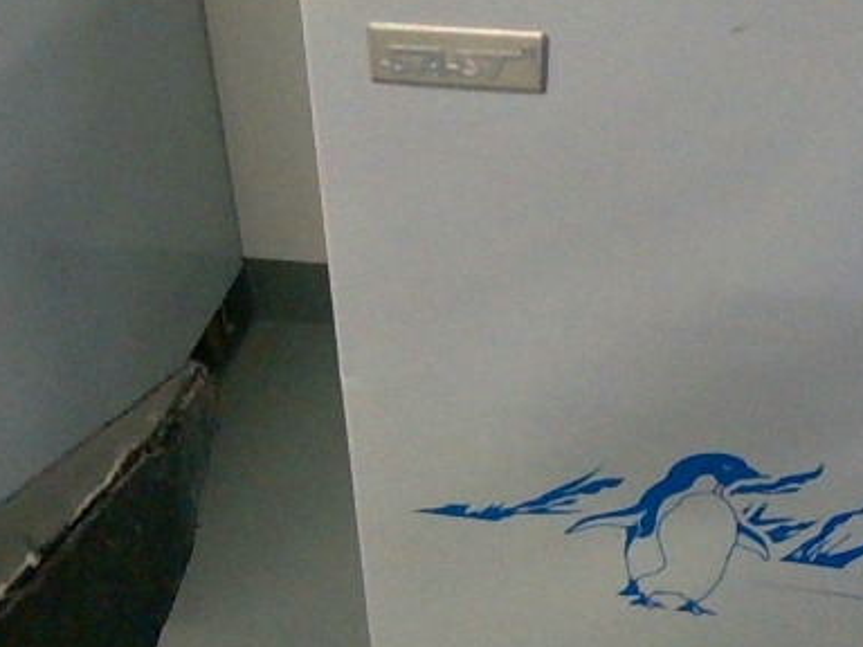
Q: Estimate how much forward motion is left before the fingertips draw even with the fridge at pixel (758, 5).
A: 243 mm
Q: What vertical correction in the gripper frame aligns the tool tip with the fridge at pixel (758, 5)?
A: 28 mm down
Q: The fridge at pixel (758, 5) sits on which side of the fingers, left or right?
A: Right
